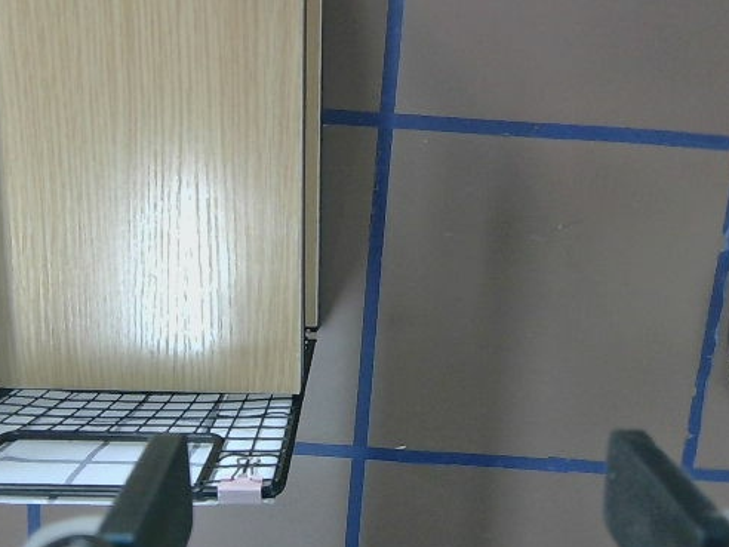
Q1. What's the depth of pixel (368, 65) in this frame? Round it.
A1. 0.46 metres.

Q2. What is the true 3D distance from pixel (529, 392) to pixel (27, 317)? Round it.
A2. 0.33 metres.

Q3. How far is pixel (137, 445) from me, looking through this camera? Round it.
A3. 0.36 metres.

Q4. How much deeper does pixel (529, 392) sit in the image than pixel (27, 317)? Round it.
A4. 0.08 metres.

